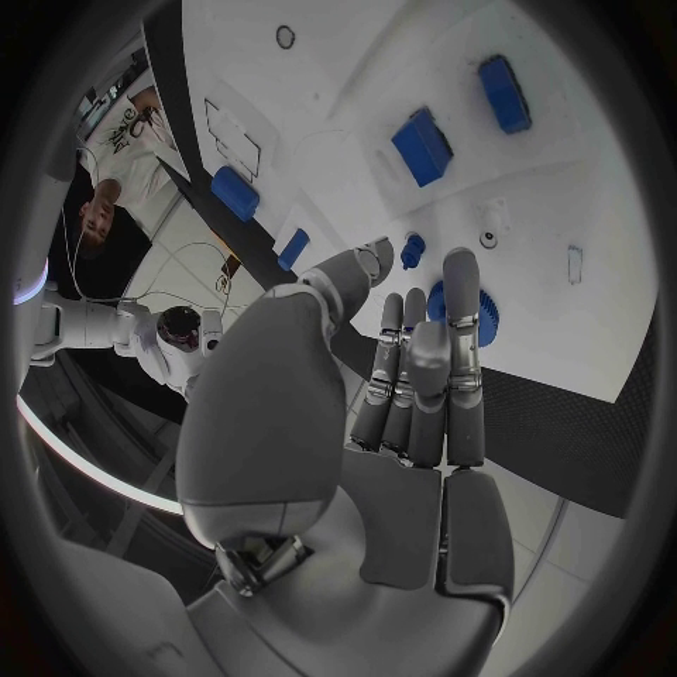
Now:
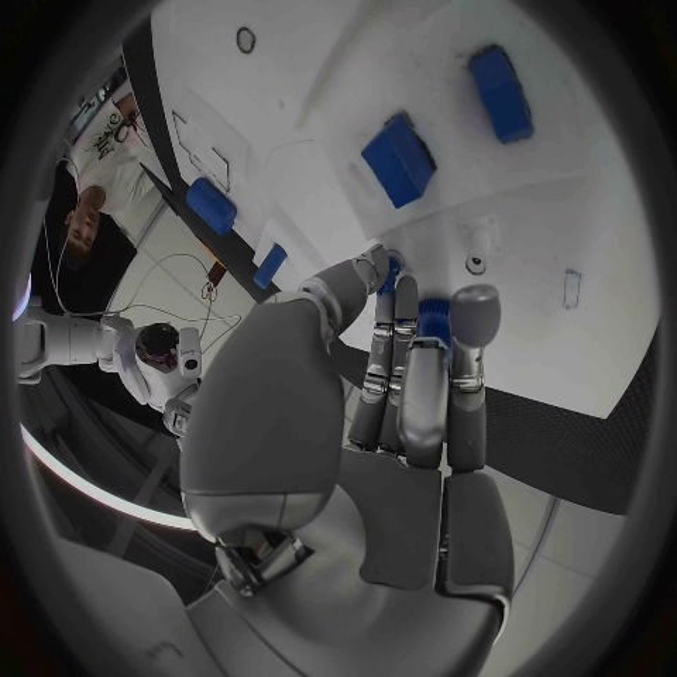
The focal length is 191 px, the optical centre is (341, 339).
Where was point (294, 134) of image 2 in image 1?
[324, 124]
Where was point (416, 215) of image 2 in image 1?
[436, 196]
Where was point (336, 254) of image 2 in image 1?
[358, 237]
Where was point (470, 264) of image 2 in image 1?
[483, 239]
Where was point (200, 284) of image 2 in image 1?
[215, 276]
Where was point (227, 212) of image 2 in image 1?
[251, 199]
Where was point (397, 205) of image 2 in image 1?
[421, 184]
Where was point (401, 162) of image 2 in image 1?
[425, 148]
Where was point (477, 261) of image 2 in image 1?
[489, 236]
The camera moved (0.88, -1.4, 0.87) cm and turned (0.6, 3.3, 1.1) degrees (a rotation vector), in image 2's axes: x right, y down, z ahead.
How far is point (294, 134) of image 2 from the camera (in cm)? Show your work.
Match in image 1: (324, 124)
Lens distortion: too large to triangulate
Depth by eye ≈ 8.1 cm
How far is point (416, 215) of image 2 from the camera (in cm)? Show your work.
Match in image 1: (436, 196)
Lens distortion: too large to triangulate
Depth by eye ≈ 7.8 cm
